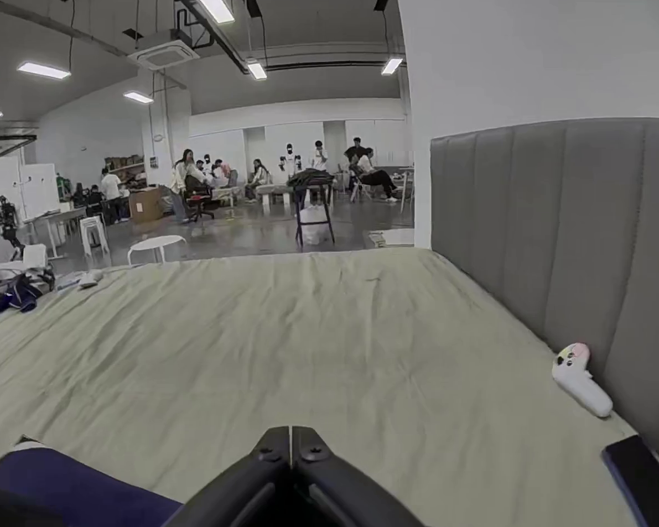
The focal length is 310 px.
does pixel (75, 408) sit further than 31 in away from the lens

No.

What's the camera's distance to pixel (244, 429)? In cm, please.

About 32.9 cm.

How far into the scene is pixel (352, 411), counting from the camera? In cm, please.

About 36.3 cm.

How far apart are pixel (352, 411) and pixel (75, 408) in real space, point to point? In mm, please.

About 406 mm.

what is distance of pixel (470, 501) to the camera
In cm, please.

About 22.6 cm.

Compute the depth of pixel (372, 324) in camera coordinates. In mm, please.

About 580 mm.

